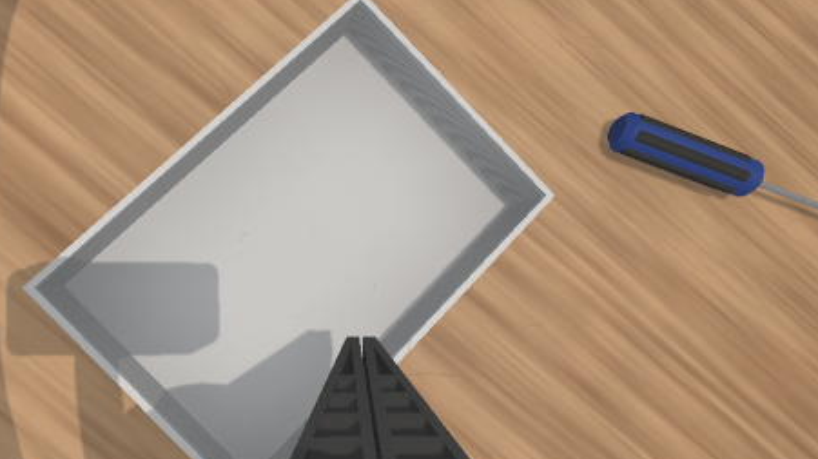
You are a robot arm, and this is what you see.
(1) How distant is the tray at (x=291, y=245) from the gripper fingertips in cm?
Solution: It measures 6.2 cm.
(2) how far the screwdriver from gripper fingers
[cm]
Solution: Something like 17.7 cm.
(3) Where does pixel (x=227, y=380) sit, left or right, with respect to the gripper?
Solution: It's left for pixel (x=227, y=380).
(4) My fingers vs pixel (x=89, y=365): how far apart, left to right in cm?
Solution: Something like 10.4 cm left.
(5) From the gripper's perspective, how far above or below its aim is pixel (x=227, y=380) in cm?
Solution: It's 3.0 cm down.
